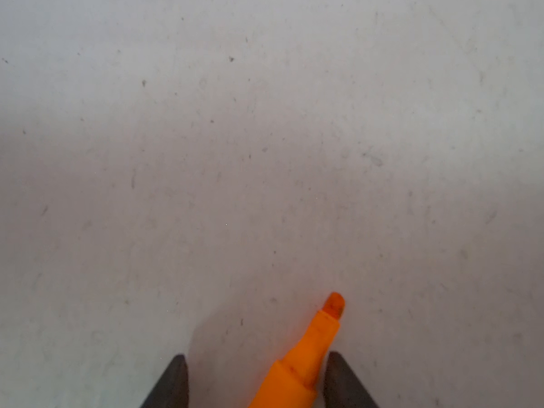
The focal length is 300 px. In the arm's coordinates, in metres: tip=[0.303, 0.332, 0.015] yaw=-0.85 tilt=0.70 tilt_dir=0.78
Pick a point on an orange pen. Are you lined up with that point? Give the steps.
Orange pen: at (286, 400)
Spot straight below the gripper: (257, 364)
Gap right in the image ≈ 0.010 m
Gap up in the image ≈ -0.006 m
Image right, in the arm's axes = (cos(yaw), sin(yaw)) = (cos(-0.85), sin(-0.85)) = (0.660, -0.751)
Image up, in the arm's axes = (-sin(yaw), cos(yaw)) = (0.751, 0.660)
Move = gap right · image right + gap up · image up = 0.010 · (0.660, -0.751) + (-0.006) · (0.751, 0.660) = (0.002, -0.011) m
Goal = tip + move = (0.303, 0.332) + (0.002, -0.011) = (0.305, 0.321) m
Distance to move = √(0.002² + (-0.011)²) = 0.011 m
Lined up (within 0.02 m)? 0.011 < 0.02, so yes
